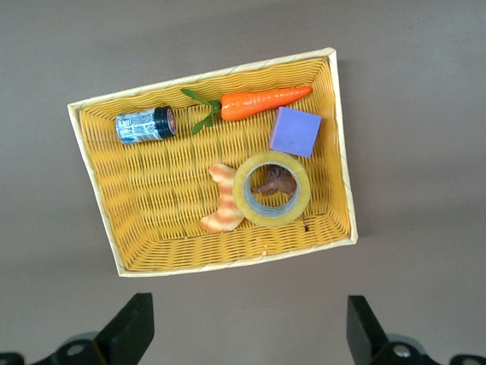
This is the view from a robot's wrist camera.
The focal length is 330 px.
(1) Based on the image, should the gripper go right or left to line up with the yellow basket at (155, 187)?
Solution: left
(2) the move from the tape at (266, 215) to the yellow basket at (155, 187) in camera left/right, up/down, forward/back? Answer in centimetres. Positive means right and up and forward.
Solution: [-19.1, 4.1, 6.9]
